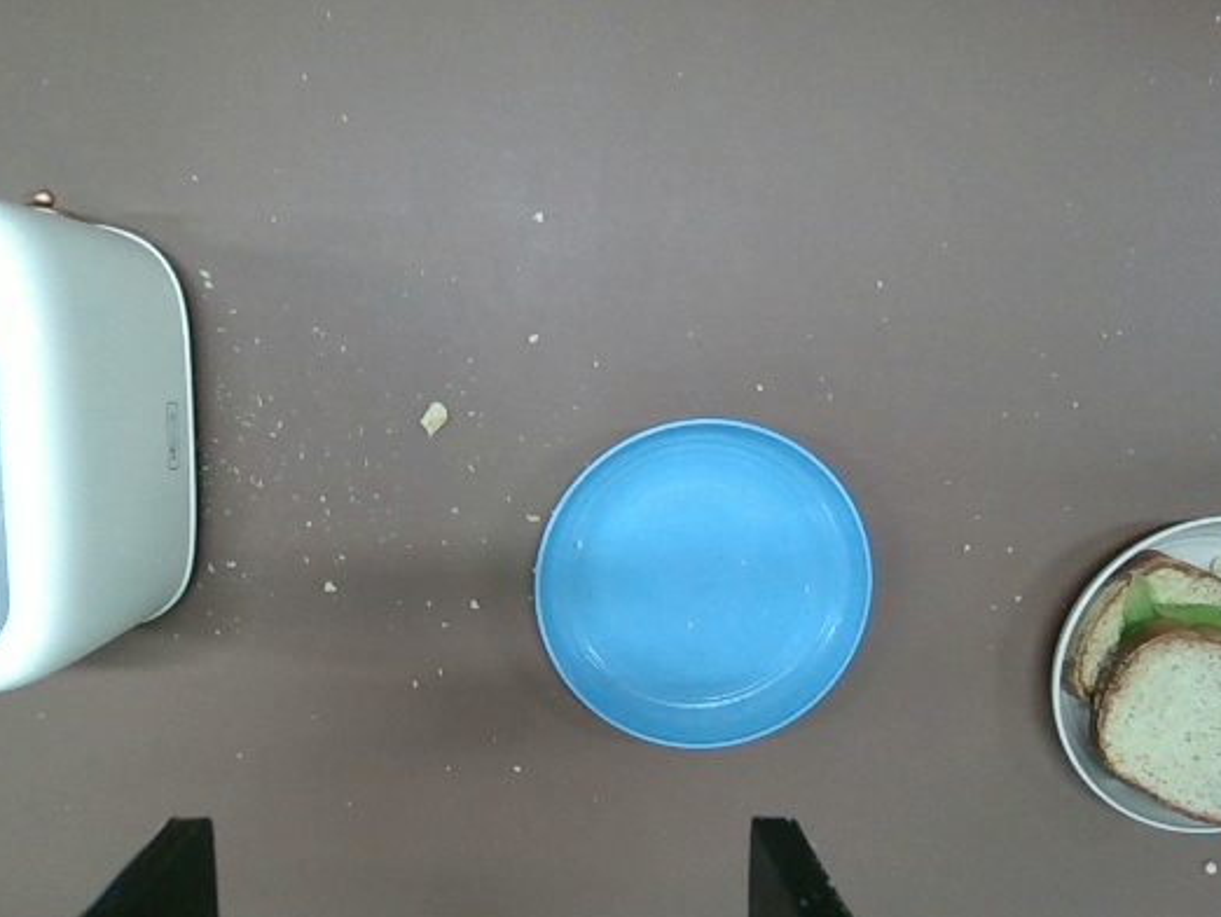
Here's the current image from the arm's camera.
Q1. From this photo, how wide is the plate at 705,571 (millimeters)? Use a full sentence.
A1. The plate at 705,571 has a width of 199 mm.

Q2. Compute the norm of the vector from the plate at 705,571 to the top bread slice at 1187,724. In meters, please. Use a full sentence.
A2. The 3D distance between the plate at 705,571 and the top bread slice at 1187,724 comes to 0.296 m.

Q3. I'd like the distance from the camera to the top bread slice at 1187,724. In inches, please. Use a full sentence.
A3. The z-distance from the camera to the top bread slice at 1187,724 is 20.9 in.

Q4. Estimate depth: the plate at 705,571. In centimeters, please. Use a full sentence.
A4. The plate at 705,571 is at a depth of 55.1 cm.

